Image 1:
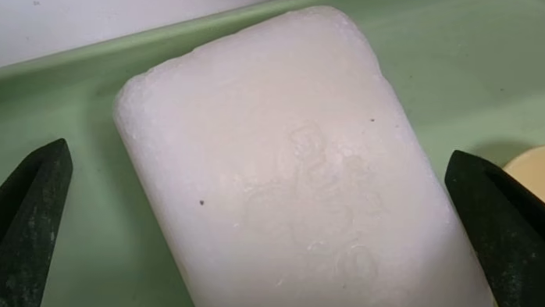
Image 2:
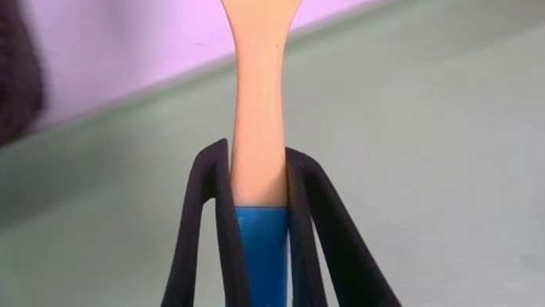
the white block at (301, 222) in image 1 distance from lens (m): 0.102
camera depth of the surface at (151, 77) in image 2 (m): 0.283
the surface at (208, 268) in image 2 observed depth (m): 0.250
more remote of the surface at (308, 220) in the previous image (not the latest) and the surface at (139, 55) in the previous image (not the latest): surface at (139, 55) in the previous image (not the latest)
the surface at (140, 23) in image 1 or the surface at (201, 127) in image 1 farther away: surface at (140, 23) in image 1
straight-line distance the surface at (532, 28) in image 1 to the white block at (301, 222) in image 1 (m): 0.103
